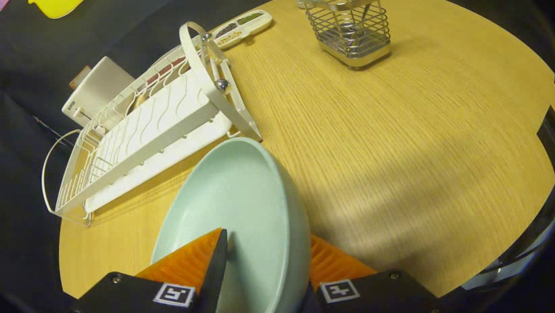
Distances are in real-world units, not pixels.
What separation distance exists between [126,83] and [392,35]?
0.65m

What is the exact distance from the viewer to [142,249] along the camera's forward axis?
0.24 metres

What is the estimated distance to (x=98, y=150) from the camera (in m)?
0.42

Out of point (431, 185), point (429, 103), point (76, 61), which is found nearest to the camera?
point (431, 185)

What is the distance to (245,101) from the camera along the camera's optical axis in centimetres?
31.6

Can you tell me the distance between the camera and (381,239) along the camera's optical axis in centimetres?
14.5

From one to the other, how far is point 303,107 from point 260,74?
0.423ft

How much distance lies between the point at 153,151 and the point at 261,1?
0.76 meters

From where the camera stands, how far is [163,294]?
0.192ft

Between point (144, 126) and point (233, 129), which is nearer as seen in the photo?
point (233, 129)

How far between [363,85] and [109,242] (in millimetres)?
481

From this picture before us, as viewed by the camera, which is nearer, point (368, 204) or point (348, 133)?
point (368, 204)

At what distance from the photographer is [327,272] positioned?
0.09 m

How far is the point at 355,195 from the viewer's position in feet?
0.58

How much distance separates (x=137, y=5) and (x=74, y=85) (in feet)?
1.31

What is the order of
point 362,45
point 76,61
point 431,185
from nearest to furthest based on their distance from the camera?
point 431,185 < point 362,45 < point 76,61

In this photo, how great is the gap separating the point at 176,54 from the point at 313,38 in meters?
0.27

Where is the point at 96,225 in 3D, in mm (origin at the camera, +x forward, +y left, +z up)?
(323, 368, -177)

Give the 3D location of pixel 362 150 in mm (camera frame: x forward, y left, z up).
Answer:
(197, -79, 5)

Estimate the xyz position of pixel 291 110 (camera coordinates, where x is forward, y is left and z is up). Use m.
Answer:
(0.266, -0.017, 0.065)

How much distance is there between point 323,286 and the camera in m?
0.07

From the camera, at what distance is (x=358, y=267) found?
9.0cm

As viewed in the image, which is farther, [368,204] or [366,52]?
[366,52]
